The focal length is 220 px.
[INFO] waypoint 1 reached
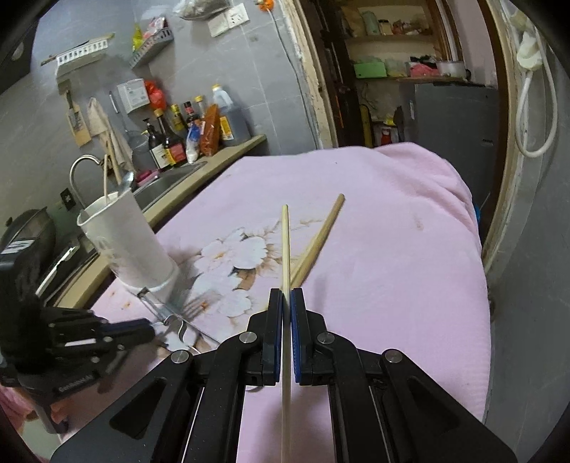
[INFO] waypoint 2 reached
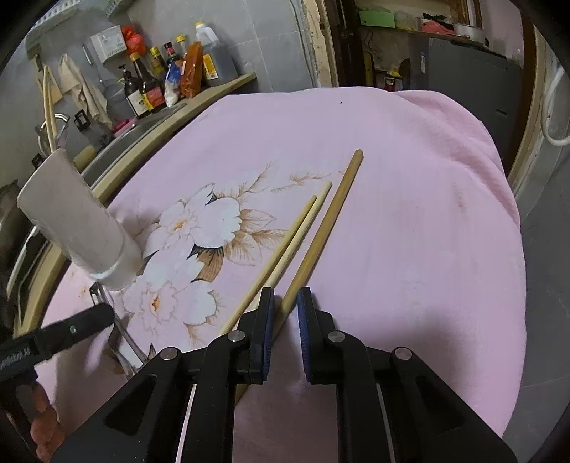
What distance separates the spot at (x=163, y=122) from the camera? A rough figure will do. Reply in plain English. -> Roughly 0.45m from the viewpoint.
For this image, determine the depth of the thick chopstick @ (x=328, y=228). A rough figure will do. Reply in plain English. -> 0.15m or so.
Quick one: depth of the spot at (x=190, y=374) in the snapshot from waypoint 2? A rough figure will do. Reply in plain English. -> The depth is 0.06m.
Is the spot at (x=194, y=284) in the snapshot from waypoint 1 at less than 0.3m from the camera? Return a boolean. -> true
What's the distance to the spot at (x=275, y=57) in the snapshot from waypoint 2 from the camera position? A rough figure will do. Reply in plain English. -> 0.50m or so.
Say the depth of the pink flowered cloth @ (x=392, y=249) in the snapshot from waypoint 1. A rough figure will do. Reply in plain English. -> Estimated at 0.19m.
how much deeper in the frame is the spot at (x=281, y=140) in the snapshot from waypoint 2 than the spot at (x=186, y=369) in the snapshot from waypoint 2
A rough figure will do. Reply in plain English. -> Close to 0.16m.
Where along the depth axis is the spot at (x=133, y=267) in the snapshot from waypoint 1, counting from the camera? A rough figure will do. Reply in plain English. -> About 0.20m from the camera.
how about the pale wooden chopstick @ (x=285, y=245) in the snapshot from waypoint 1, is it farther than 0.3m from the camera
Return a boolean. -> false
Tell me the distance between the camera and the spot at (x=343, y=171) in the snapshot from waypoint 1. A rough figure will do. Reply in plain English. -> Close to 0.33m.
